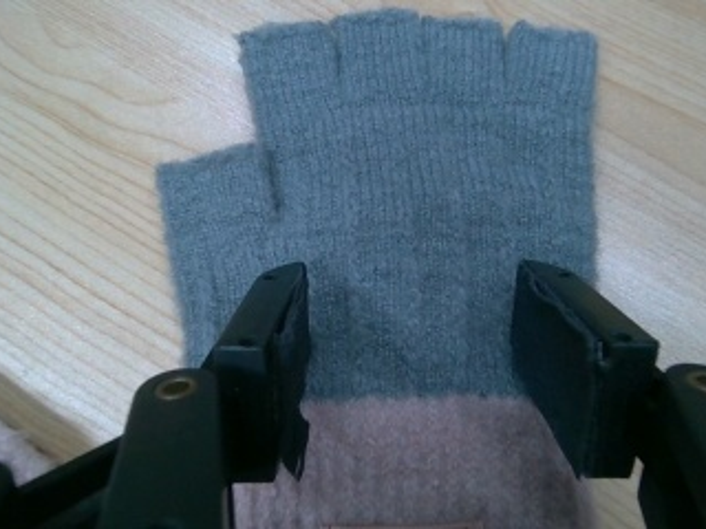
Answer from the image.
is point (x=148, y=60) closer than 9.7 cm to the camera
No
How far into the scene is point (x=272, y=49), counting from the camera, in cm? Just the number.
13
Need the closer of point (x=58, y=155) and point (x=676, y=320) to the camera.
point (x=676, y=320)
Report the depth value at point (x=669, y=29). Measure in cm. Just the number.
13
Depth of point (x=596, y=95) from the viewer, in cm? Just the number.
13
